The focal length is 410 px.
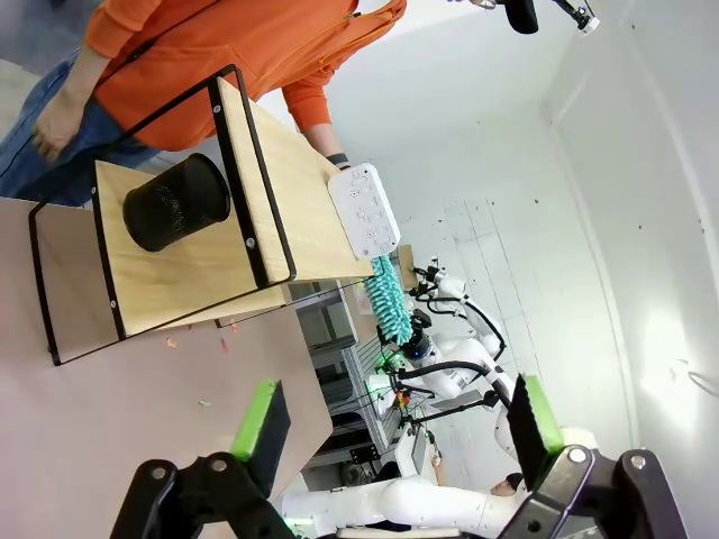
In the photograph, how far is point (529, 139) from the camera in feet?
11.252

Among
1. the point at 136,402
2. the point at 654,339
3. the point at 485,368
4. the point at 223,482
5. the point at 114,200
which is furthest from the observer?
the point at 654,339

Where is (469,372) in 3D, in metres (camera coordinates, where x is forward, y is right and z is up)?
(1.043, 0.290, -0.257)

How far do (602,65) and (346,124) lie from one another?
192.9 cm

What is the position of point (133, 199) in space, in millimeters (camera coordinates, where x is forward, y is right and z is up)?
(407, -256, 86)

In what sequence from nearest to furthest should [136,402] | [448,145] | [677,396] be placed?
[136,402] → [677,396] → [448,145]

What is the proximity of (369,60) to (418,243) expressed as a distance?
6.213 feet

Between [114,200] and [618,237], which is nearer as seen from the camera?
[114,200]

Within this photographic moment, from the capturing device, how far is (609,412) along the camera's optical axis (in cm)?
328.3

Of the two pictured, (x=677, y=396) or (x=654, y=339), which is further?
(x=654, y=339)

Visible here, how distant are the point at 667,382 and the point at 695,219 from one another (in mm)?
1448

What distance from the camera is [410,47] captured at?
7.209 feet

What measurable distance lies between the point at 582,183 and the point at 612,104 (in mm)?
1113

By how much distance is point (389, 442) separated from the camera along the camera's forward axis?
213.8 centimetres

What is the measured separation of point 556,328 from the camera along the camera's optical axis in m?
3.436

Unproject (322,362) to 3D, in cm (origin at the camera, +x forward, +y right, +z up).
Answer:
(216.2, -20.1, -46.6)

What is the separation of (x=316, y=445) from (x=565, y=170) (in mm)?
3382

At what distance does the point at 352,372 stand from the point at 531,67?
8.034ft

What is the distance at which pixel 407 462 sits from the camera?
2.138 metres

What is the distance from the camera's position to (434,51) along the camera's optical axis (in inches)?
88.33

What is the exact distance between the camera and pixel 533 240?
3475 mm

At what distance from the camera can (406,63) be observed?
7.716 ft

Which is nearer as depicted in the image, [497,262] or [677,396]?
[677,396]
